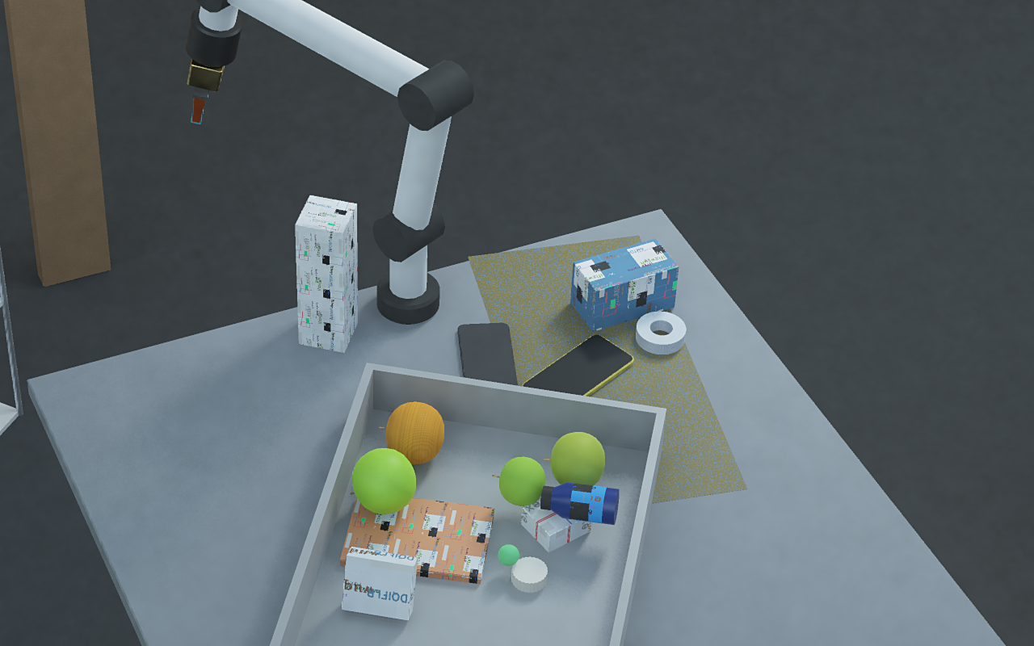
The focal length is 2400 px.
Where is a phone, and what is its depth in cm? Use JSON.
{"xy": [487, 353], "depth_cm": 328.7}
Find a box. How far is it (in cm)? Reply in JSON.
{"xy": [326, 273], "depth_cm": 319.9}
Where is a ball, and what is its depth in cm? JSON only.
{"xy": [508, 555], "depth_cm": 296.5}
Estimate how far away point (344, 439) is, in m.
3.06
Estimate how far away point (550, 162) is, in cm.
497.2
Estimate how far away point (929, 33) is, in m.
5.38
